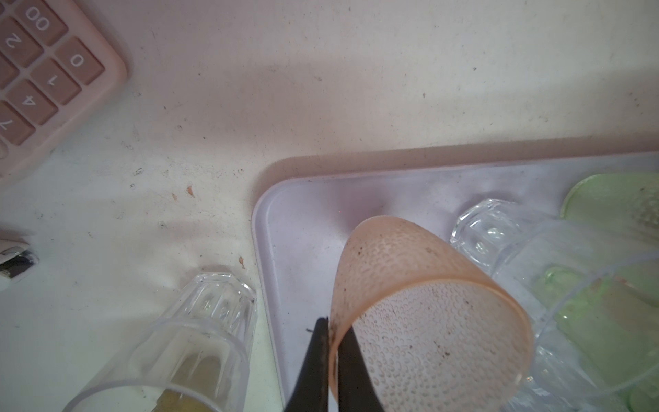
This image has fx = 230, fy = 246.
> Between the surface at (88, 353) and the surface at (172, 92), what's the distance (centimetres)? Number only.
23.1
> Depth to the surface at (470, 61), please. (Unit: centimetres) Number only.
14.6
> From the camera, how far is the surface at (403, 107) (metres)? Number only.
0.153
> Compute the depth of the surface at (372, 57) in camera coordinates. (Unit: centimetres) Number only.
14.2
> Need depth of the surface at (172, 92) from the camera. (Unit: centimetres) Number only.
14.3
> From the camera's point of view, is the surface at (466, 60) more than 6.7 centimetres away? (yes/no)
yes
